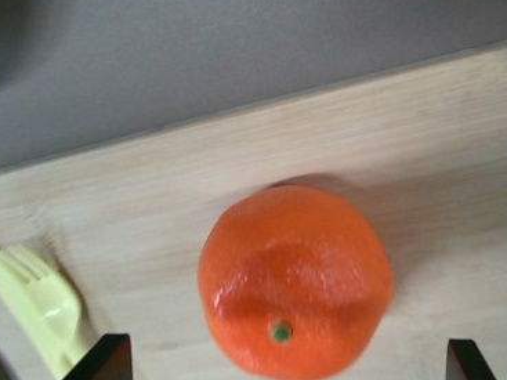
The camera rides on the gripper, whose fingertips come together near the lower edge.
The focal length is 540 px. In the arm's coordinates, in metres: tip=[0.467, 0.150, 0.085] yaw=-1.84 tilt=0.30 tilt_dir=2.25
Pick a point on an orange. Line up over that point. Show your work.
Orange: pixel (296, 277)
Going straight down, the gripper lands at: (305, 322)
Gap right in the picture ≈ -0.003 m
Gap up in the picture ≈ 0.016 m
Picture right, in the arm's axes = (cos(yaw), sin(yaw)) = (cos(-1.84), sin(-1.84)) = (-0.266, -0.964)
Picture up, in the arm's axes = (-sin(yaw), cos(yaw)) = (0.964, -0.266)
Move = gap right * picture right + gap up * picture up = -0.003 * (-0.266, -0.964) + 0.016 * (0.964, -0.266) = (0.016, -0.001) m
Target = tip + move = (0.467, 0.150) + (0.016, -0.001) = (0.483, 0.149) m
Length of the move = sqrt(0.016^2 + (-0.001)^2) = 0.016 m
Lined up to begin with (within 0.02 m)? 0.016 < 0.02, so yes
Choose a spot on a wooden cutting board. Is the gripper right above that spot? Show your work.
Wooden cutting board: pixel (486, 166)
Going straight down, the gripper lands at: (305, 322)
Gap right in the picture ≈ 0.064 m
Gap up in the picture ≈ 0.040 m
Picture right, in the arm's axes = (cos(yaw), sin(yaw)) = (cos(-1.84), sin(-1.84)) = (-0.266, -0.964)
Picture up, in the arm's axes = (-sin(yaw), cos(yaw)) = (0.964, -0.266)
Move = gap right * picture right + gap up * picture up = 0.064 * (-0.266, -0.964) + 0.040 * (0.964, -0.266) = (0.022, -0.072) m
Target = tip + move = (0.467, 0.150) + (0.022, -0.072) = (0.489, 0.078) m
Length of the move = sqrt(0.022^2 + (-0.072)^2) = 0.075 m
Lined up (within 0.02 m)? 0.075 >= 0.02, so no
